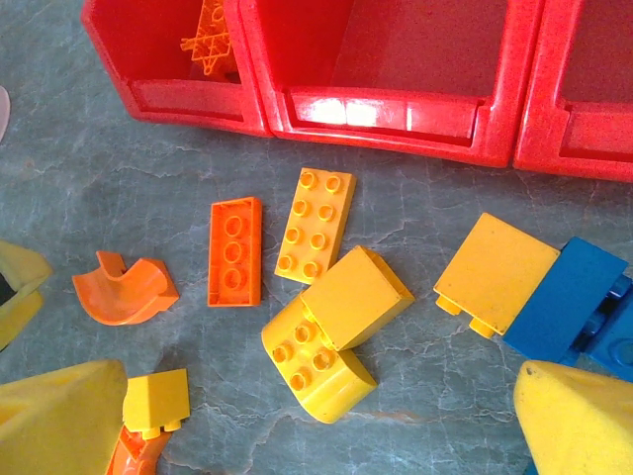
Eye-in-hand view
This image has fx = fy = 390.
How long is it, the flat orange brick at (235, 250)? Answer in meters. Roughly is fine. Roughly 0.06 meters
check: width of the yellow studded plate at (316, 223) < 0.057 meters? Yes
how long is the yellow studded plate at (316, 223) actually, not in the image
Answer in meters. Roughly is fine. Roughly 0.06 meters
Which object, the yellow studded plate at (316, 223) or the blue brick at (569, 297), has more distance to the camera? The yellow studded plate
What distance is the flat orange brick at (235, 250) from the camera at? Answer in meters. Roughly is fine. Roughly 0.23 meters
